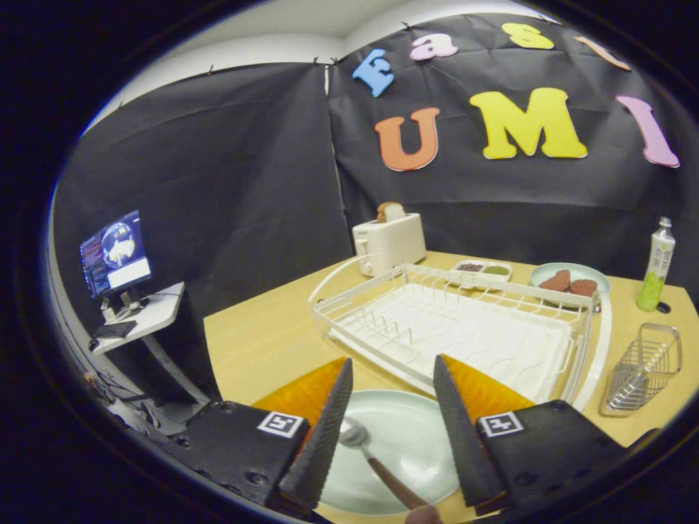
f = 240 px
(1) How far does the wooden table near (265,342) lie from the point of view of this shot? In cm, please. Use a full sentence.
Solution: The wooden table near (265,342) is at a depth of 41.8 centimeters.
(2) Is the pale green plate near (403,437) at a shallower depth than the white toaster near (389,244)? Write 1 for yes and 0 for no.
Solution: 1
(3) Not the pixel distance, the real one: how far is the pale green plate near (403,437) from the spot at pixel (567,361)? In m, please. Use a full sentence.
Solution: The straight-line distance between the pale green plate near (403,437) and the spot at pixel (567,361) is 0.245 meters.
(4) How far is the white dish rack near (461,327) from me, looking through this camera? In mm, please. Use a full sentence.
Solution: From the lens, the white dish rack near (461,327) is about 340 millimeters away.
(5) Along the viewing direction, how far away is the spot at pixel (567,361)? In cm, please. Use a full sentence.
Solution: The range from the camera to the spot at pixel (567,361) is 18.0 centimeters.
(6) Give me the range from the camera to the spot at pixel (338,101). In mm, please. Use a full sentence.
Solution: From where the picture was taken, the spot at pixel (338,101) is about 946 millimeters away.
